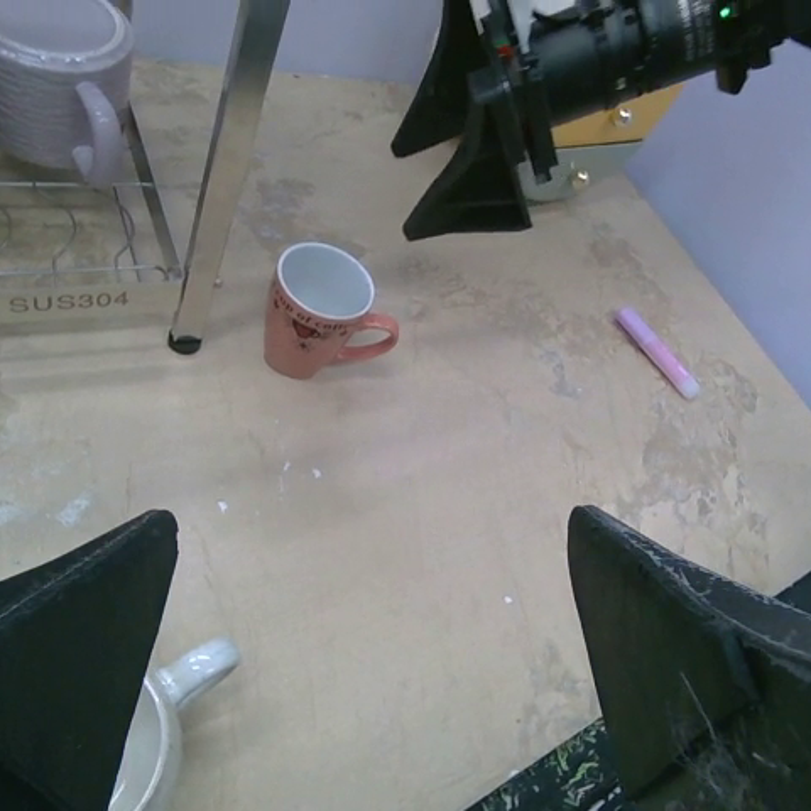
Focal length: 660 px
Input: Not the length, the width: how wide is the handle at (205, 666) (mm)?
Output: 20 mm
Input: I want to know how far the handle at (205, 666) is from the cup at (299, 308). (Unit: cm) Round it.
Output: 23 cm
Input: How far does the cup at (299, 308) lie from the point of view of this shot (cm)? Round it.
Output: 43 cm
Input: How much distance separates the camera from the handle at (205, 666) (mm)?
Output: 299 mm
